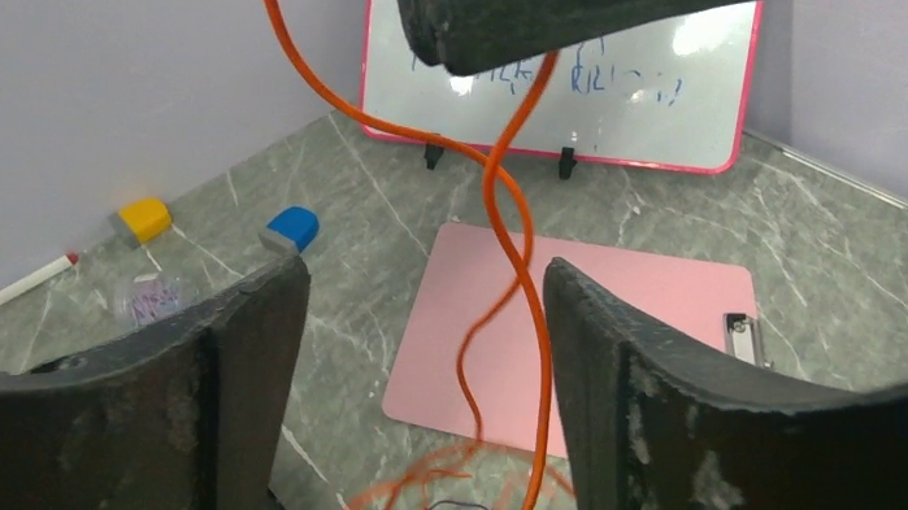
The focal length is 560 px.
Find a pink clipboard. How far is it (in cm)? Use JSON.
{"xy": [687, 290], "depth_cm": 53.0}
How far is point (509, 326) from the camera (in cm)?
51.1
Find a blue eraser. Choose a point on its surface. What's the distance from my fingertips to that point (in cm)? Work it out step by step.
Where the fingertips would meet: pixel (423, 268), depth ≈ 14.9 cm
Blue eraser: pixel (292, 223), depth ≈ 58.2 cm
Ahead = object depth - fingertip depth = 58.2 - 14.9 = 43.3 cm
Right of the fingertips ≈ -15.4 cm
Down from the fingertips ≈ 0.5 cm
Total distance = √(ahead² + right² + down²) = √(43.3² + (-15.4)² + 0.5²) = 46.0 cm
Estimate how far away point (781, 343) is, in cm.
49.0
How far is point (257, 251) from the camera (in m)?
0.59
